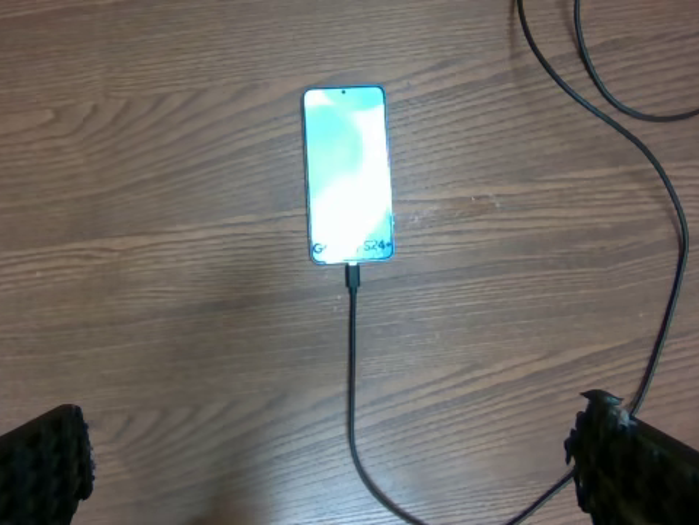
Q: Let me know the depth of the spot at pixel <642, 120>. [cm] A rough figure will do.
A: 46 centimetres
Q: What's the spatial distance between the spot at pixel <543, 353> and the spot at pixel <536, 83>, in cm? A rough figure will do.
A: 25 centimetres
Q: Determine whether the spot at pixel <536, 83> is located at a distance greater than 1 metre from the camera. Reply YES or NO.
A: NO
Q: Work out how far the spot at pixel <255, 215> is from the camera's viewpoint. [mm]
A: 425 millimetres
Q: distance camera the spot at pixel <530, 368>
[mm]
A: 454 millimetres
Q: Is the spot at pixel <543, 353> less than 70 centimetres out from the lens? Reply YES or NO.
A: YES
